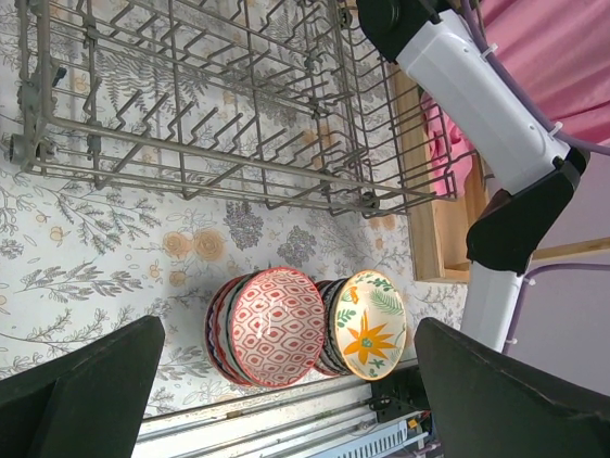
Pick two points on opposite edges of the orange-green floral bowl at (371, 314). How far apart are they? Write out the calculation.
True span: about 12.3 cm
Opposite edges: (363, 272), (376, 378)
Span in the image = sqrt((376 - 363)^2 + (378 - 272)^2) = 107 px
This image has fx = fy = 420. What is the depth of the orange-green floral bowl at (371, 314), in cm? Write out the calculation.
Depth = focal length * true span / span in the image = 420 * 12.3 / 107 = 48.3 cm
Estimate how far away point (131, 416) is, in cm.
12.1
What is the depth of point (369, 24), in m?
0.392
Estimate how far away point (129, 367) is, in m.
0.119
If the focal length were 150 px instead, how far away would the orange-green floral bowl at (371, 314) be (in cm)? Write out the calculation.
Depth = focal length * true span / span in the image = 150 * 12.3 / 107 = 17.2 cm
